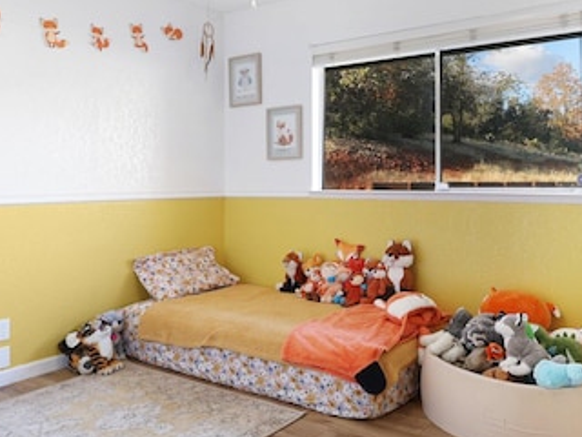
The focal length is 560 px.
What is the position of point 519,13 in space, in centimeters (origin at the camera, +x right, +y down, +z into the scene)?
(125, -112, 297)

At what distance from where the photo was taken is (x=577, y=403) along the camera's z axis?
7.26 feet

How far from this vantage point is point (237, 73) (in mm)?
4255

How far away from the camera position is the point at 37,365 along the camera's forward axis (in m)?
3.33

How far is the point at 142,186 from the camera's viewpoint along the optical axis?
3838 millimetres

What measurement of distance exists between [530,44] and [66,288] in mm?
3050

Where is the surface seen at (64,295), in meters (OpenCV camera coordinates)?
(-1.34, 0.46, 3.46)

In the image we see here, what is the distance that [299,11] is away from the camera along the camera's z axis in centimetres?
389

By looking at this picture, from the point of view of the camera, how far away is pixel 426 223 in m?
3.36

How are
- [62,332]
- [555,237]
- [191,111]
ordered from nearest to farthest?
[555,237], [62,332], [191,111]

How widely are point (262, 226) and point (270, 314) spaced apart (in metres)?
1.05

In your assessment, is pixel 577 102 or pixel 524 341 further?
pixel 577 102

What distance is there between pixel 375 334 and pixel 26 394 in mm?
1845

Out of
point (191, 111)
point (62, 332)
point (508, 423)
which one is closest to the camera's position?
point (508, 423)

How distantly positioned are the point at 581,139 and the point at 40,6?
10.2 ft

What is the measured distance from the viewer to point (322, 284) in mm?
3600

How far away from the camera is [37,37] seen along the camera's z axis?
3245 millimetres

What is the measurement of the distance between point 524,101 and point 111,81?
253cm

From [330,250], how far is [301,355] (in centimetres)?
112

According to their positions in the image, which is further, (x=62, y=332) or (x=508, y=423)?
(x=62, y=332)

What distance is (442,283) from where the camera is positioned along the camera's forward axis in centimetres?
330

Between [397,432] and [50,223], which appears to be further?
[50,223]

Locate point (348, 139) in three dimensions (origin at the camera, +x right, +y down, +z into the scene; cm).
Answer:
(40, -55, 382)
